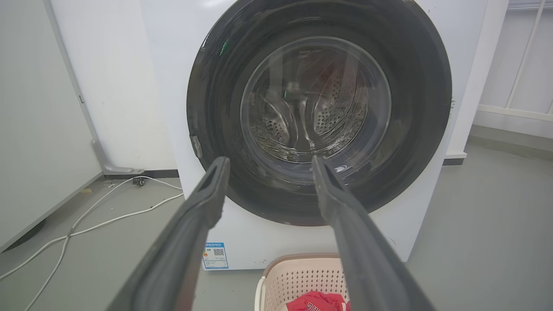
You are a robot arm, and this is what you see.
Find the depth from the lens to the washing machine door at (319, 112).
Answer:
47.9 cm.
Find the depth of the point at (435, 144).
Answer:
41.3 cm.
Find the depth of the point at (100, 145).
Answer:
108.9 cm.
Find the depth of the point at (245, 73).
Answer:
39.5 cm.
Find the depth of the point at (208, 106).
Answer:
39.7 cm.
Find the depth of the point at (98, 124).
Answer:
104.8 cm.
